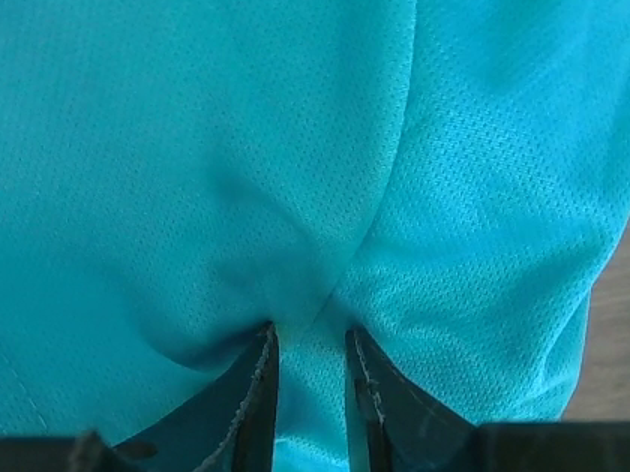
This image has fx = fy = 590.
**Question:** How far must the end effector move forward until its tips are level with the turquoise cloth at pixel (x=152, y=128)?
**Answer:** 2.4 cm.

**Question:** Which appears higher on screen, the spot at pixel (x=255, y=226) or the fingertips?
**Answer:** The spot at pixel (x=255, y=226).

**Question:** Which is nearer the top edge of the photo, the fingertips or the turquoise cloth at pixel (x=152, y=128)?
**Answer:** The turquoise cloth at pixel (x=152, y=128).

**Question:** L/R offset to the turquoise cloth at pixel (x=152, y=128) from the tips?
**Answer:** Left: 3.5 cm.

